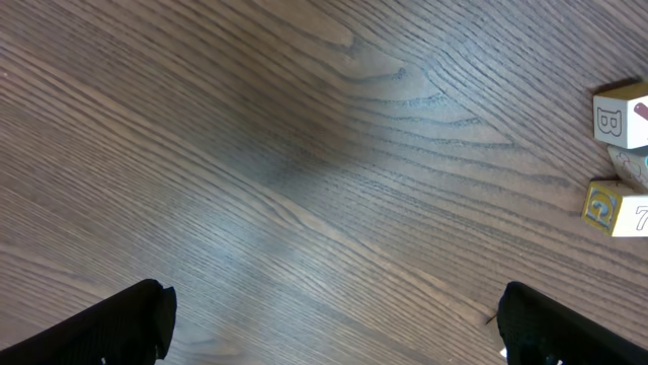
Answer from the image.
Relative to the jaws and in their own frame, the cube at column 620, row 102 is 17.6 centimeters to the right, 3.0 centimeters up and 12.4 centimeters forward.
